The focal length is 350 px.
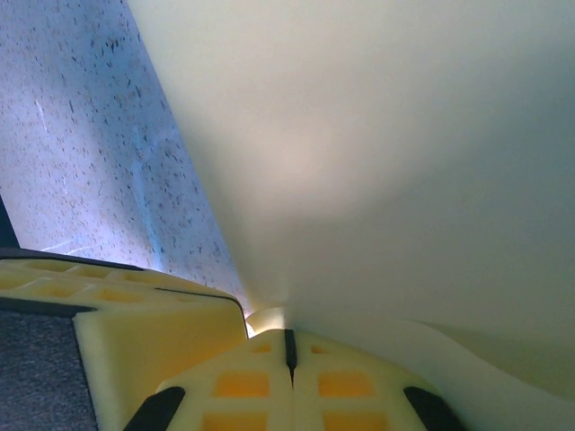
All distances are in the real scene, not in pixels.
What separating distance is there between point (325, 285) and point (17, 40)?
220 mm

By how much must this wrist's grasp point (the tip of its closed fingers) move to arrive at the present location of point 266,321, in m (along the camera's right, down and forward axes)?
(-0.008, -0.006, 0.007)

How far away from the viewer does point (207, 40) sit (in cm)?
8.1

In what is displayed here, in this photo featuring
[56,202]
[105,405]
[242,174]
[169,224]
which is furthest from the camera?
[56,202]

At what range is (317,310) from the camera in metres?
0.082

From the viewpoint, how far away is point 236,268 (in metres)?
0.103

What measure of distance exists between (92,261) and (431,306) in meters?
0.095

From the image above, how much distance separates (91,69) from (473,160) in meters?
0.140

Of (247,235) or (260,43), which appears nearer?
(260,43)

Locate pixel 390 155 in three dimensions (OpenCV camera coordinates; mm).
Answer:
(17, -10, 58)

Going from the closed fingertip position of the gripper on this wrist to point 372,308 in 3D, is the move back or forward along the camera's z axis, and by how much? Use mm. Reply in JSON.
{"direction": "back", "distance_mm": 23}

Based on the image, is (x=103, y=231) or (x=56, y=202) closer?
(x=103, y=231)

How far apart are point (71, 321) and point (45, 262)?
0.048 metres

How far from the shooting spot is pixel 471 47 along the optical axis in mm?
46

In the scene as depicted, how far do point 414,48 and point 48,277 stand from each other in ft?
0.299

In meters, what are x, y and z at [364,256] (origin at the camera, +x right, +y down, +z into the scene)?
(0.014, 0.007, 0.068)

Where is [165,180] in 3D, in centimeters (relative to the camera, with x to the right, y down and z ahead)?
(-4.1, -1.3, 11.8)

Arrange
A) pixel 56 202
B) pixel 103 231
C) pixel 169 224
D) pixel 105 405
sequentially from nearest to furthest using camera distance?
pixel 105 405, pixel 169 224, pixel 103 231, pixel 56 202

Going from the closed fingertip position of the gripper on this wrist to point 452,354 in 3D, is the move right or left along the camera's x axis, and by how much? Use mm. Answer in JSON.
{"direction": "right", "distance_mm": 26}

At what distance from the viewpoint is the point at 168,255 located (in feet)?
0.443

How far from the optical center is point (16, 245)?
1.545 feet

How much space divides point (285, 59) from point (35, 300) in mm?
66

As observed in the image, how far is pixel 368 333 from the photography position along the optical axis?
7.3cm

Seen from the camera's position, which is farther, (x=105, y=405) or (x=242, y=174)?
(x=242, y=174)

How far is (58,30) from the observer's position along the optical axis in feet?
0.470

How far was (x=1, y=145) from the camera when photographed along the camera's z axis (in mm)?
330

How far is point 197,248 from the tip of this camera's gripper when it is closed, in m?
0.047
